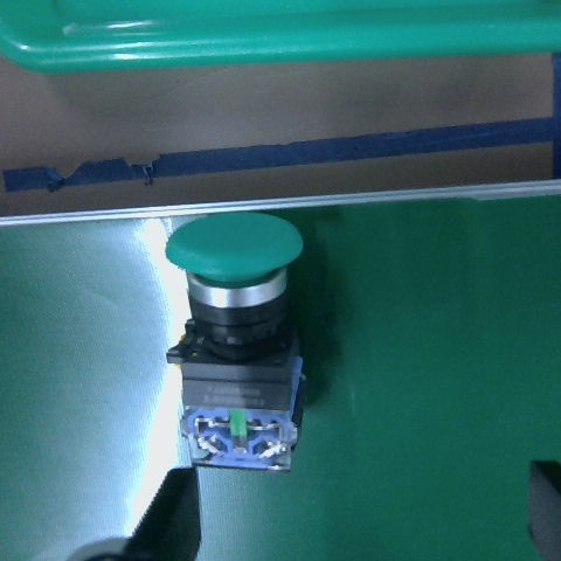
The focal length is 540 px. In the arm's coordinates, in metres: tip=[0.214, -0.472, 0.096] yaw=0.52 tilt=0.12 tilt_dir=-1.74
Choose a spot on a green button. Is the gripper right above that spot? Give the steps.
Green button: pixel (233, 246)
Where the gripper would land: (361, 423)
Error right in the picture ≈ -0.036 m
Error up in the picture ≈ 0.068 m
Picture right, in the arm's axes = (cos(yaw), sin(yaw)) = (cos(0.52), sin(0.52)) = (0.868, 0.497)
Picture up, in the arm's axes = (-sin(yaw), cos(yaw)) = (-0.497, 0.868)
Move = error right × picture right + error up × picture up = -0.036 × (0.868, 0.497) + 0.068 × (-0.497, 0.868) = (-0.065, 0.041) m
Target = tip + move = (0.214, -0.472) + (-0.065, 0.041) = (0.149, -0.431) m
Length of the move = √((-0.065)² + 0.041²) = 0.077 m
Lined up (within 0.02 m)? 0.077 ≥ 0.02, so no
